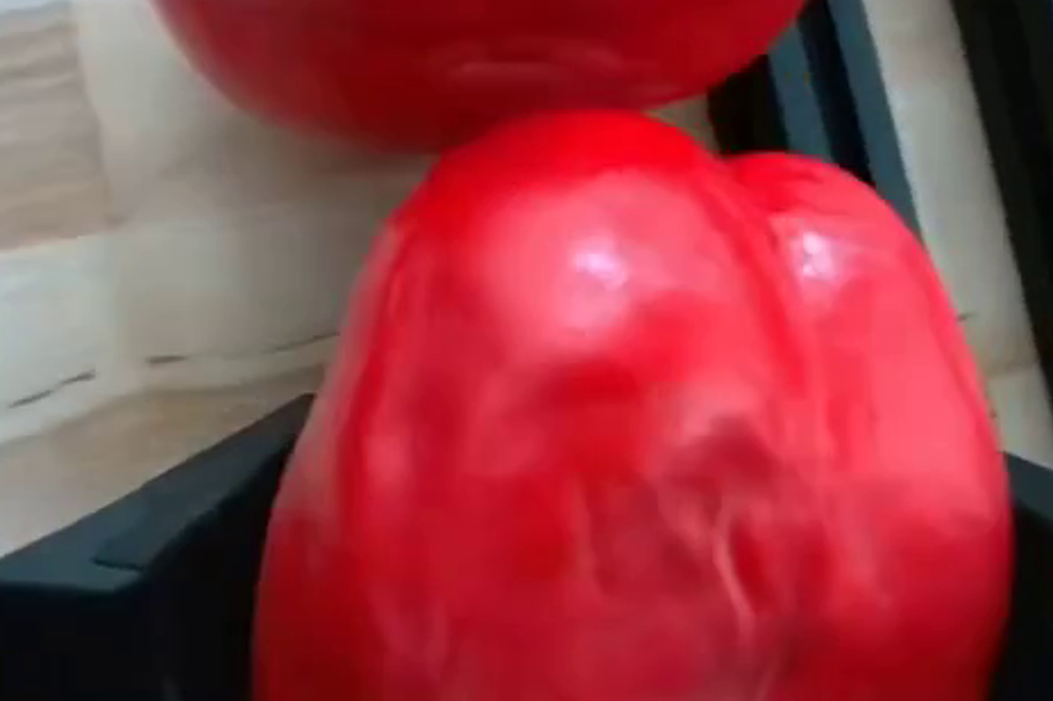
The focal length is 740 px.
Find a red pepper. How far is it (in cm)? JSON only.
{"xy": [641, 500], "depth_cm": 5.7}
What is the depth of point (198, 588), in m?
0.067
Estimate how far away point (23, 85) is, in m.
0.114
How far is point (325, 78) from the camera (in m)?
0.081
